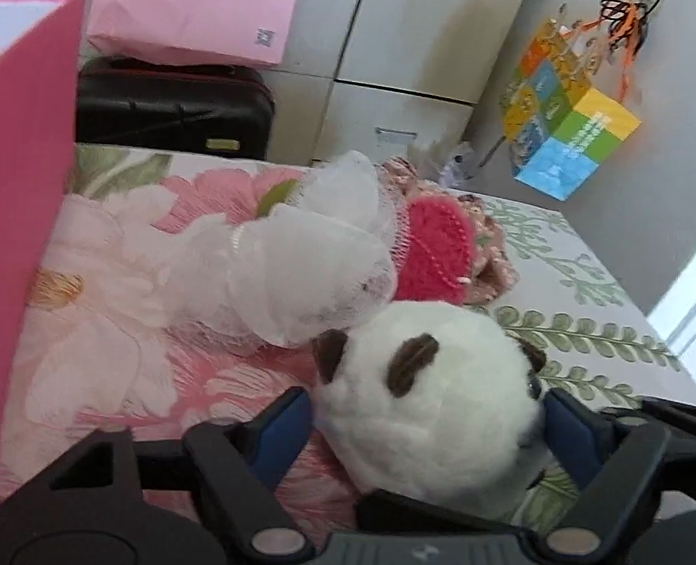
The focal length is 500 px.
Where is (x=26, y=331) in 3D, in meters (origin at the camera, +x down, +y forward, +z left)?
(0.020, 0.180, 0.137)

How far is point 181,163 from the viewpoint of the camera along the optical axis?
30.3 centimetres

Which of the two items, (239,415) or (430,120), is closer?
(239,415)

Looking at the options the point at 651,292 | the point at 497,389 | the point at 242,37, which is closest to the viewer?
the point at 497,389

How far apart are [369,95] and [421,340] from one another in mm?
964

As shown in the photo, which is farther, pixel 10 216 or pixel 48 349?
pixel 48 349

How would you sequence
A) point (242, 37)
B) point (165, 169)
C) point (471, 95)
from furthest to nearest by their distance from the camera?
point (471, 95) → point (242, 37) → point (165, 169)

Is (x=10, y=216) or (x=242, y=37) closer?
(x=10, y=216)

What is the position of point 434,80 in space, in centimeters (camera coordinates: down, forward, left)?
(-44.0, 101.9, -17.8)

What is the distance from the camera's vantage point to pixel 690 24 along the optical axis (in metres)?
0.546

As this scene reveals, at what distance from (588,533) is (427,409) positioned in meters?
0.073

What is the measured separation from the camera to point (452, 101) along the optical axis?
3.501ft

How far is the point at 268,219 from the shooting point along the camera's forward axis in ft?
0.543

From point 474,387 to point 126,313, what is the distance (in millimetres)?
152

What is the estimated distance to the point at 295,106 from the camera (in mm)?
978

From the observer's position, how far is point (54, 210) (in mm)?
229

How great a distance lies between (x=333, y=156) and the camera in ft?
3.576

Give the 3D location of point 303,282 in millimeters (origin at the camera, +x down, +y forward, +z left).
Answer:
(0, 154, 14)

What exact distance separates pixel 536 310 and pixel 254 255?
19.5cm

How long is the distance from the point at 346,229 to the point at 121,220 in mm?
153

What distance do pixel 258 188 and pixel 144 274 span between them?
0.344 ft

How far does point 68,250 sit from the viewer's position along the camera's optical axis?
22.1cm

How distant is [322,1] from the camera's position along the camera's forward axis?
83.3 centimetres
